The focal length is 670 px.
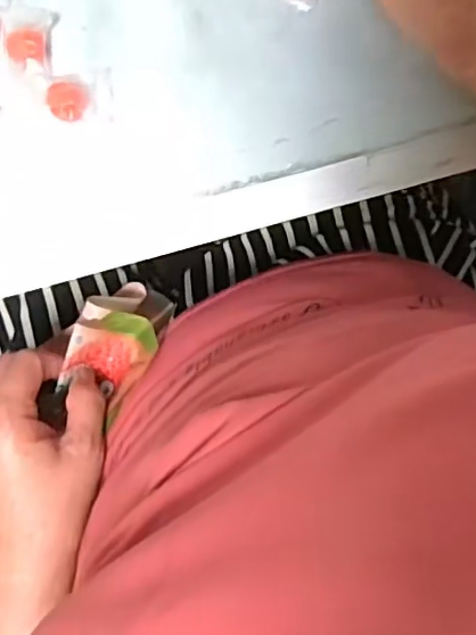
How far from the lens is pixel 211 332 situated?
392 millimetres

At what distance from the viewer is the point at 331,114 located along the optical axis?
363 mm

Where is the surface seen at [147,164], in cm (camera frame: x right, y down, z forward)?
(-5.1, -8.7, 37.1)

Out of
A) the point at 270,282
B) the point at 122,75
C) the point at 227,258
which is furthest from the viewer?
the point at 227,258

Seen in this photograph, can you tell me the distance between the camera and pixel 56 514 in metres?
0.371

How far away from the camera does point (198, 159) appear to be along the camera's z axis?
1.223 feet

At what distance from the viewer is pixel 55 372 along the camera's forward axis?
1.355 feet

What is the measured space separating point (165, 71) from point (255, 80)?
0.051 m

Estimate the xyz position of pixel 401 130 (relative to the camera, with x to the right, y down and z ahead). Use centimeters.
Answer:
(9.0, -10.3, 36.0)

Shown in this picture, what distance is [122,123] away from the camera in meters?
0.368

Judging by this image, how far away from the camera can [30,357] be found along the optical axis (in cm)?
39.4

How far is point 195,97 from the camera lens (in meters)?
0.368

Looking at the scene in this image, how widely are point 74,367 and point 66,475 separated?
0.236 feet

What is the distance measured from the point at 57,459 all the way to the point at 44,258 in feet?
0.365

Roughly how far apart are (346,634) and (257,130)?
10.24 inches

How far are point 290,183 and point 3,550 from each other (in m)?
0.252

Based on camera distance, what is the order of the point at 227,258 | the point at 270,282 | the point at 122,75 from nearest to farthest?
the point at 122,75, the point at 270,282, the point at 227,258

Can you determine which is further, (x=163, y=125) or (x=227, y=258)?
(x=227, y=258)

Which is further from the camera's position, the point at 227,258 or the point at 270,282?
the point at 227,258

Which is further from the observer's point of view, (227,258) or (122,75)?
(227,258)

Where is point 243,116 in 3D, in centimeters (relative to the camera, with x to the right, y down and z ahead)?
(0.3, -11.4, 36.9)

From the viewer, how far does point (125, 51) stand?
0.363 metres

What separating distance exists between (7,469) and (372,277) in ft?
0.754
